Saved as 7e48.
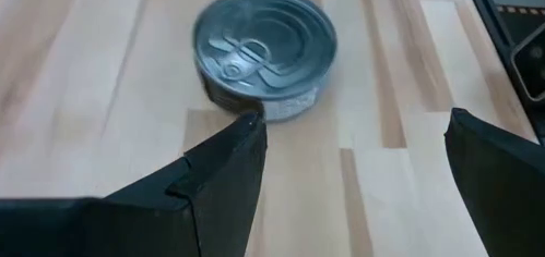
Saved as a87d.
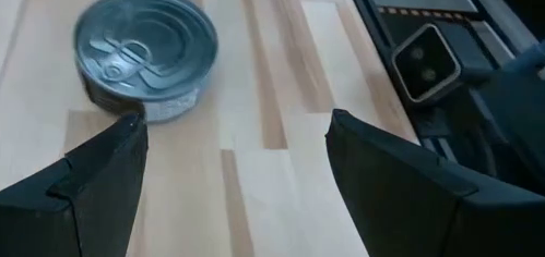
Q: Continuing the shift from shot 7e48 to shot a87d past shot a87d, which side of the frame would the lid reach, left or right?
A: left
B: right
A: A
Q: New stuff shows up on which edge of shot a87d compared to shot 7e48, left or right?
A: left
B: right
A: B
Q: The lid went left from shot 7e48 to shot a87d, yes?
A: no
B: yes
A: B
